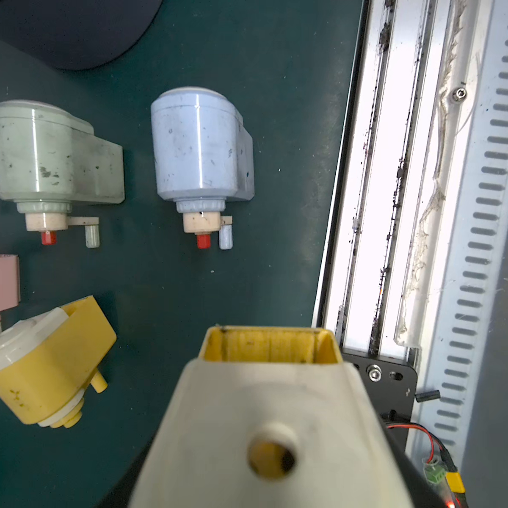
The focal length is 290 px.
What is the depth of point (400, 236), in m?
0.236
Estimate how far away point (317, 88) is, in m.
0.240
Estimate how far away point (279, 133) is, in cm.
24.7
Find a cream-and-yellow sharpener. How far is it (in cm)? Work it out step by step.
Position in the image: (40, 360)
Edge pixels: (24, 319), (83, 404)
Apparent size = √((83 − 24)² + (404 − 319)²) = 103 px
Physical size ≈ 7.6 cm
Depth = focal length × physical size ÷ apparent size = 290 × 7.6 ÷ 103 = 21.4 cm
